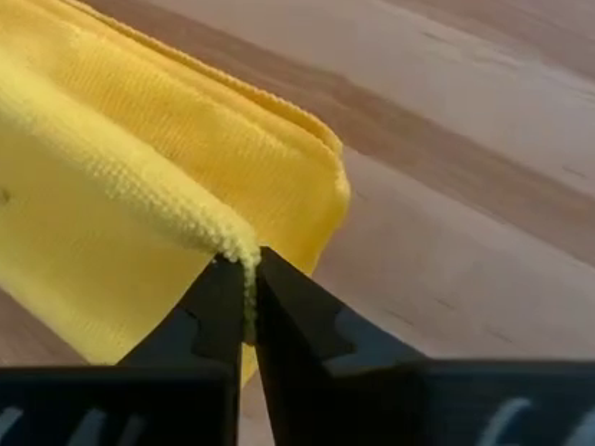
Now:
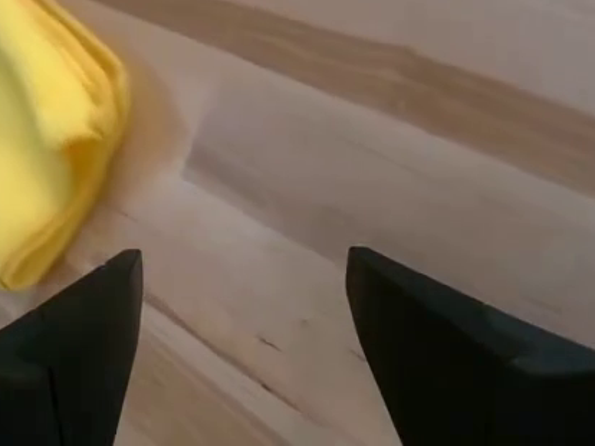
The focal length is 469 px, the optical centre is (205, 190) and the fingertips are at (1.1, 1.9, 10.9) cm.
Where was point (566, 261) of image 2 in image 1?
[463, 267]
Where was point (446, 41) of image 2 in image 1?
[372, 72]
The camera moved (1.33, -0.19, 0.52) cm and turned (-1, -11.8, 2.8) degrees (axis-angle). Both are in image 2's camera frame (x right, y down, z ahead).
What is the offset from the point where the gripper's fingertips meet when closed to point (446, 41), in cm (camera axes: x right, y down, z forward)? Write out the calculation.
Same point in image 1: (372, 72)
Lens distortion: small
Corrected for the turn = (372, 72) rotated by (1, 11.8, -2.8) degrees = (485, 39)
Parallax in x = 485 - 446 = 39 px
Pixels from centre = 485 - 205 = 280 px
Depth = (focal length * move right - pixels from centre * move ahead) / parallax = (469 * 1.33 - 280 * 0.52) / 39 = (623.77 - 145.6) / 39 = 478.17 / 39 = 12.3 cm
Right of the camera = (x - centre x) * depth / focal length = (446 - 205) * 12.3 / 469 = 6.3 cm
Down from the camera = (y - centre y) * depth / focal length = (41 - 190) * 12.3 / 469 = -3.9 cm
Offset = (right, down, depth) - fingertips = (6.3, -3.9, 12.3) - (1.1, 1.9, 10.9) = (5.2, -5.8, 1.4) cm
Between the fingers? no
